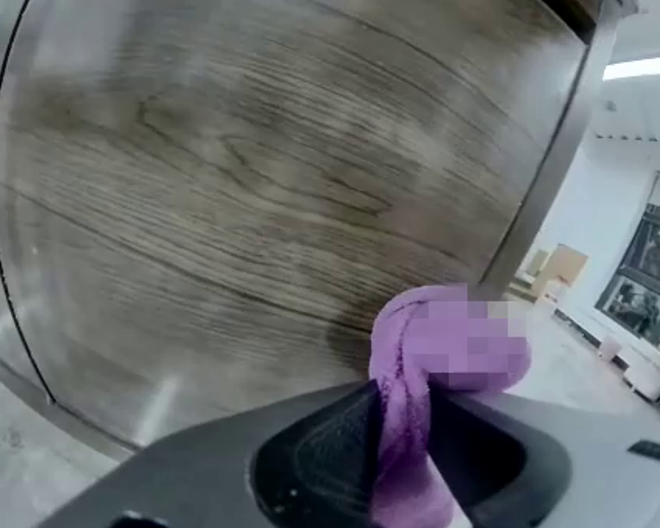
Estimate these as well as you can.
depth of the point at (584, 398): 0.77 m.
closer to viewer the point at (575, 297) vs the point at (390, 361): The point at (390, 361).
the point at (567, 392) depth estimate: 0.82 m.
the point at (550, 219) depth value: 2.67 m.
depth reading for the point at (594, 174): 1.96 m.
